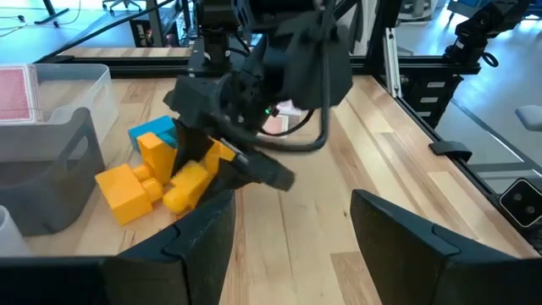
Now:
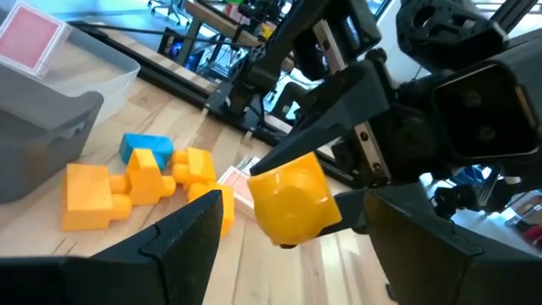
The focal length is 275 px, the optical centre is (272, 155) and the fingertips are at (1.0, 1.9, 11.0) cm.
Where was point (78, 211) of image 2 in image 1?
[120, 206]
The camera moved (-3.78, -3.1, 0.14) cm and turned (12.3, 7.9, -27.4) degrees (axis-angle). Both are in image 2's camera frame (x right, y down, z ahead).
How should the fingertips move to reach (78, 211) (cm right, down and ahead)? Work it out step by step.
Match in image 1: (120, 206)
Lens distortion: small
Corrected for the turn = (120, 206) rotated by (-12.3, -7.9, 27.4) degrees = (38, 178)
Disparity in x = 38 − 78 = -40 px
Pixels from centre = 38 − 272 = -234 px
Depth = (focal length × move right − pixels from centre × move ahead) ÷ disparity = (275 × (-3.78) − (-234) × 0.14) ÷ (-40) = (-1039.5 − (-32.76)) ÷ (-40) = -1006.74 ÷ (-40) = 25.2 cm
Right of the camera ≈ -18.0 cm
Down from the camera ≈ 5.2 cm
From the fingertips = (right, down, depth) − fingertips = (-18.0, 5.2, 25.2) − (1.0, 1.9, 11.0) = (-19.0, 3.3, 14.2) cm
Between the fingers? no
